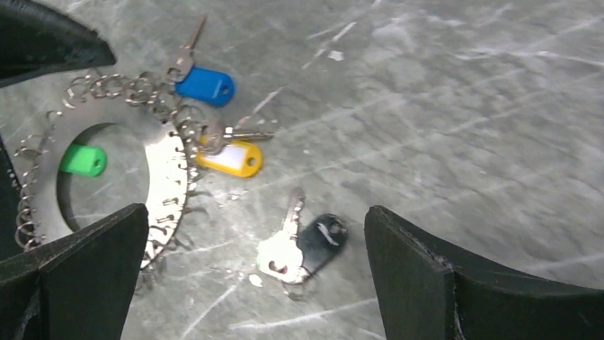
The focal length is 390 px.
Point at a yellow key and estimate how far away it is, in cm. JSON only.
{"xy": [236, 161], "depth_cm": 24.4}
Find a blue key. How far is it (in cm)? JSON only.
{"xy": [207, 85], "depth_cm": 26.1}
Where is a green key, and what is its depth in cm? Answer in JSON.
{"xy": [85, 157], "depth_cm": 29.4}
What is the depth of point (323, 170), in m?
0.23
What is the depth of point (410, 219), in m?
0.20
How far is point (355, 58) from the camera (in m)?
0.23
